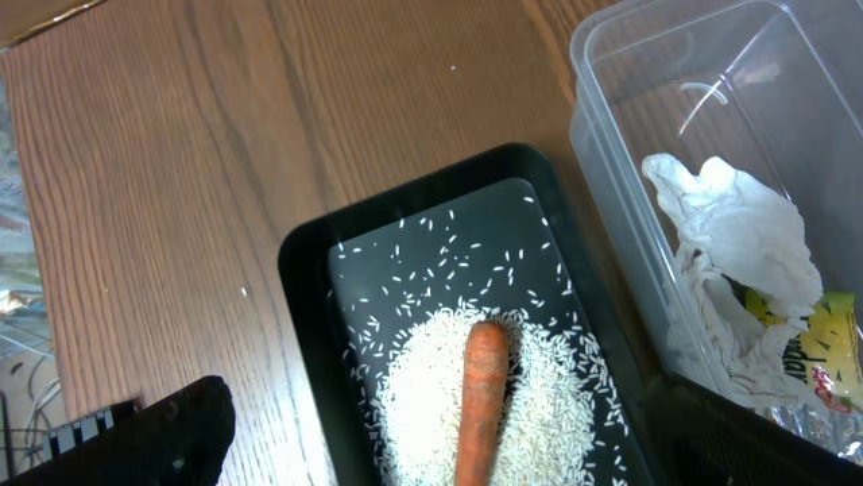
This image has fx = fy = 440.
- forward gap from the fingertips along the tool axis to the black tray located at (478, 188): 22 centimetres.
- lateral correction for the carrot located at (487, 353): Right: 3 centimetres.
- the black tray left/right of gripper: Right.
- the carrot depth along approach from fingertips: 14 centimetres.
